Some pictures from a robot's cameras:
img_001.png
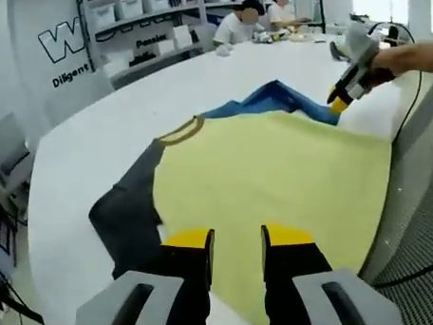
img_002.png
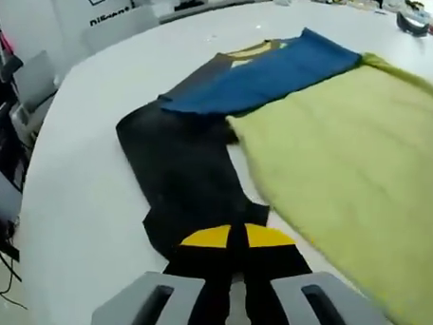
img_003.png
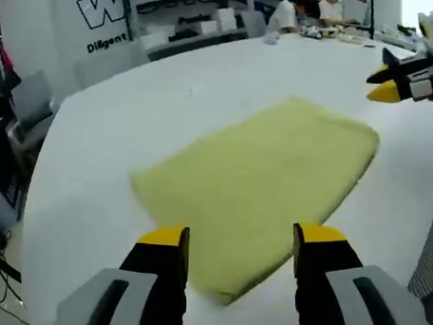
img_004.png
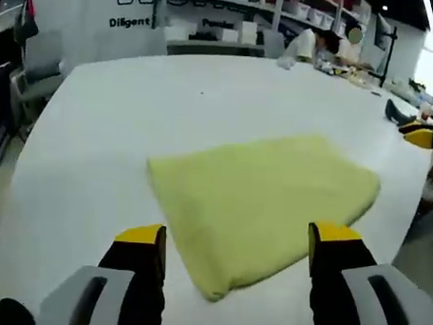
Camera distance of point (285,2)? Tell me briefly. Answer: Around 2.302 meters.
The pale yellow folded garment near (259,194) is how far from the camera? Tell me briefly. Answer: About 0.280 meters.
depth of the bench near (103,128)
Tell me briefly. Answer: Estimated at 0.371 meters.
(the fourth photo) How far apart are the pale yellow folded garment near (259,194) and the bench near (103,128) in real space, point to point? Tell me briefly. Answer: Close to 0.332 meters.
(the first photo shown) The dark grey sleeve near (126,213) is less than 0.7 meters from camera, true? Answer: yes
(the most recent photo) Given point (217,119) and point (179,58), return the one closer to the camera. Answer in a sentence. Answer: The closer one is point (217,119).
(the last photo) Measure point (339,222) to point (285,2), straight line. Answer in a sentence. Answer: That's roughly 3.430 meters.
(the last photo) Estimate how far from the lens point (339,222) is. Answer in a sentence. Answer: I'd estimate 0.242 meters.
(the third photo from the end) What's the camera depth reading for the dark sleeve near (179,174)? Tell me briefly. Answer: 0.158 meters.
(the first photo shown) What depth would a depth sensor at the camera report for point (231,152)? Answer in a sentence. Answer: That's 0.359 meters.
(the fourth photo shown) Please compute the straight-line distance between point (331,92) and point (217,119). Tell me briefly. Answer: Around 0.674 meters, point to point.
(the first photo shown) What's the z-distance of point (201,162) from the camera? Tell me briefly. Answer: About 0.356 meters.
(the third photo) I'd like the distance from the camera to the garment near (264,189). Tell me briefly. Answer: Approximately 0.236 meters.
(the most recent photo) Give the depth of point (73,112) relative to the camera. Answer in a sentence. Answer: Its depth is about 0.405 meters.
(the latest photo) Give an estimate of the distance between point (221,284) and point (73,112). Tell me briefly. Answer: Estimated: 0.491 meters.
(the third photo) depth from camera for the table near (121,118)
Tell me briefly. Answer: Around 0.455 meters.
